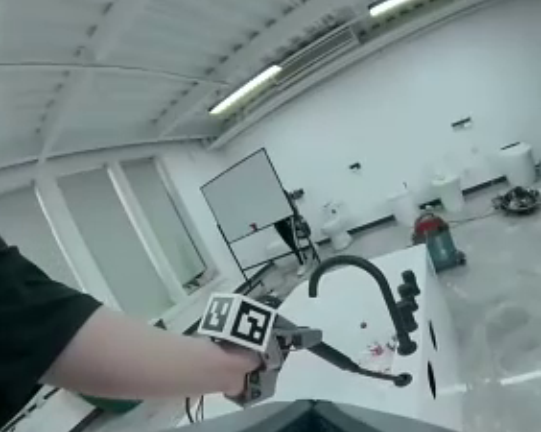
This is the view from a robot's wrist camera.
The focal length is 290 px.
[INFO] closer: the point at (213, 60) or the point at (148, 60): The point at (148, 60)
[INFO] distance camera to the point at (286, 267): 4.82m
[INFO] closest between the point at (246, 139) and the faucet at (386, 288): The faucet at (386, 288)
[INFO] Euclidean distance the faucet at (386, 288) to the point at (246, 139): 5.26m
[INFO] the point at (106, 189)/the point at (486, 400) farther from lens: The point at (106, 189)
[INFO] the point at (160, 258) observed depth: 4.14m
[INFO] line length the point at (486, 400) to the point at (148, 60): 3.84m
